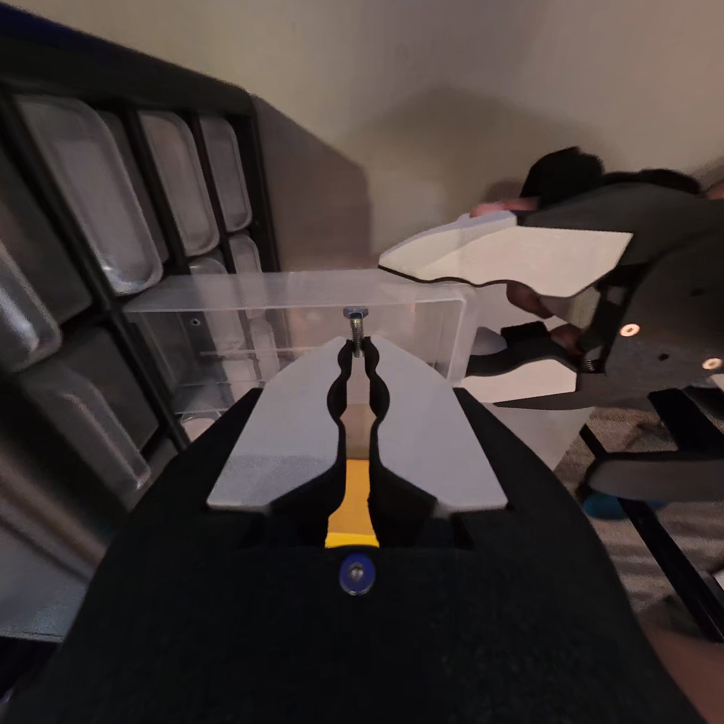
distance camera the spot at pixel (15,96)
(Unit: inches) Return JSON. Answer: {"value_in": 3.0}
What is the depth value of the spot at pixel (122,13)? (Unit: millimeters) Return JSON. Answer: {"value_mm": 174}
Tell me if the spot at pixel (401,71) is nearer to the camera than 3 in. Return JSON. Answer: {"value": false}
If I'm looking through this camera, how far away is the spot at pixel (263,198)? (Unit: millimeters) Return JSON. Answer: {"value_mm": 209}
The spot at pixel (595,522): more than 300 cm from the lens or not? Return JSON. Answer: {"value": false}
